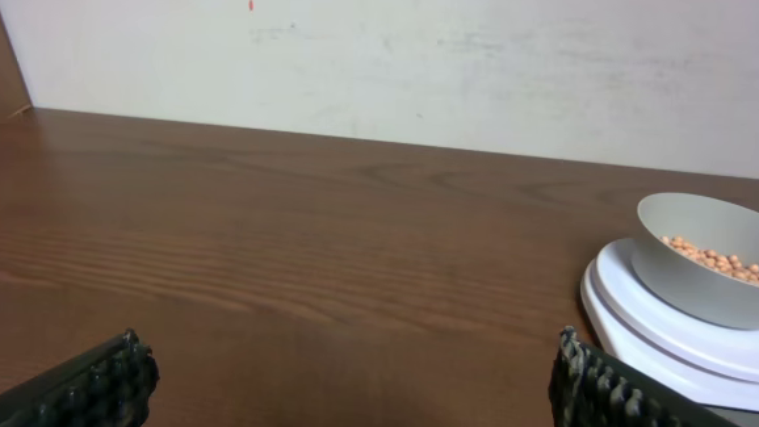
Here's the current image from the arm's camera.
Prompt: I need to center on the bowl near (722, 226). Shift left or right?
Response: right

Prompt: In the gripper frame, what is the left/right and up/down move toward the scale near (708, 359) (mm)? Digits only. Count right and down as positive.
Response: [227, 131]

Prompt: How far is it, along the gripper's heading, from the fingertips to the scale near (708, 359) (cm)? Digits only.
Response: 13.2

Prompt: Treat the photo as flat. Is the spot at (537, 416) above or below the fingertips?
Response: below

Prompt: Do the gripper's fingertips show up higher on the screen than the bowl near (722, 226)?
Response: no

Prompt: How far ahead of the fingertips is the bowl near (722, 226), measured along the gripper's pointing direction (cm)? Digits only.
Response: 23.4

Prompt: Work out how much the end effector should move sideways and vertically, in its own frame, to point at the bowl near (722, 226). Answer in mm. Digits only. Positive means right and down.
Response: [298, 88]

